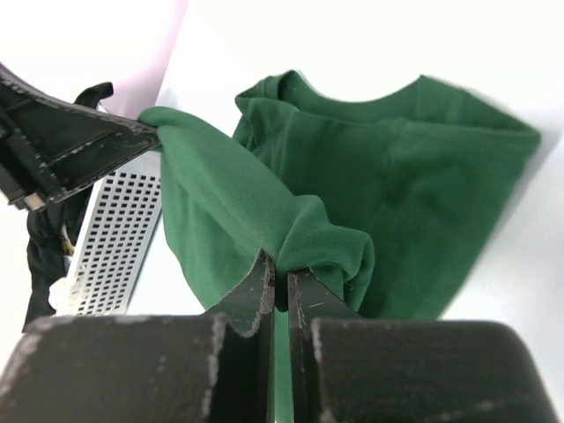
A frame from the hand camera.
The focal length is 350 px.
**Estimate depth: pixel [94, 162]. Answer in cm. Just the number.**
24.9

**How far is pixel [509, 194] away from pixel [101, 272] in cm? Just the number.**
48.7

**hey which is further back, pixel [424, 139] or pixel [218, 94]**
pixel [218, 94]

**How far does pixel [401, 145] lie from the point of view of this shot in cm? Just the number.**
20.6

